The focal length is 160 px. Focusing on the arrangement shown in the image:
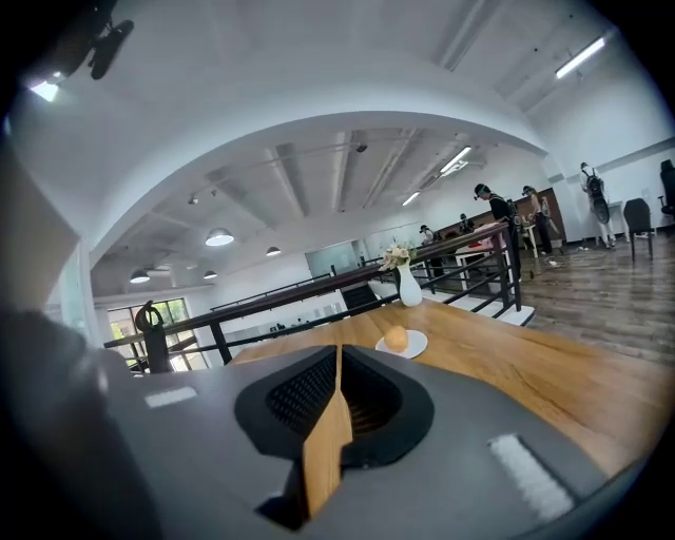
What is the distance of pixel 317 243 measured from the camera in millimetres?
6310

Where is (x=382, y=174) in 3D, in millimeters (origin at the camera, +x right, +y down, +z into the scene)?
(1339, -2924, 4470)

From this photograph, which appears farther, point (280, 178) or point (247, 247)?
point (247, 247)

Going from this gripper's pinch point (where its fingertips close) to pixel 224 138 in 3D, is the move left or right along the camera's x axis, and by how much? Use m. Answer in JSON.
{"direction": "left", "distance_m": 0.876}

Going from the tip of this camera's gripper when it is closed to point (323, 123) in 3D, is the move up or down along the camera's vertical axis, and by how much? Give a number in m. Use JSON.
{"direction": "up", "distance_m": 1.188}

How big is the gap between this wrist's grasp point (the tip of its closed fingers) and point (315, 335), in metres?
0.665

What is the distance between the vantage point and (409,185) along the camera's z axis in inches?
207.08

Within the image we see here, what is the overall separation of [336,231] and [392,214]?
7.673ft

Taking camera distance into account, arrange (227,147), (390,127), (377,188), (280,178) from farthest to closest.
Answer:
1. (377,188)
2. (280,178)
3. (390,127)
4. (227,147)

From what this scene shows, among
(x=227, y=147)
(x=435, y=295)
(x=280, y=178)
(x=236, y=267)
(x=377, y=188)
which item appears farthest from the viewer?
(x=236, y=267)

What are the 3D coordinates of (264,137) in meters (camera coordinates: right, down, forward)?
(-0.578, -1.005, 0.955)

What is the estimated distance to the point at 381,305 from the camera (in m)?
0.992

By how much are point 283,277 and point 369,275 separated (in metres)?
5.841

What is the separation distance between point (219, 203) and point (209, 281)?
13.619 feet

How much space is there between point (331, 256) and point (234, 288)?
432.5cm

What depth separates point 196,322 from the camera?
0.824 meters

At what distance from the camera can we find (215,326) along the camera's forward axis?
0.892 meters

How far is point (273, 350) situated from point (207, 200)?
4385mm

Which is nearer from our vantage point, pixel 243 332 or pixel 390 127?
pixel 390 127

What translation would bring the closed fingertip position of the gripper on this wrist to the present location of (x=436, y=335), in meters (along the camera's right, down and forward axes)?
(0.296, 0.150, 0.307)

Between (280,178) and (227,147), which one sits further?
(280,178)

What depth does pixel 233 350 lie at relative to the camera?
4223 mm

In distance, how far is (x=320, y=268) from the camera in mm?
6543

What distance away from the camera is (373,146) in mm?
3216

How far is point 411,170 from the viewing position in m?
4.333

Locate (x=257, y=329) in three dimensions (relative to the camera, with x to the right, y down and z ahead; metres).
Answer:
(-3.469, 2.619, 6.113)

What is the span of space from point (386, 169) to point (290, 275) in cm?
512.4
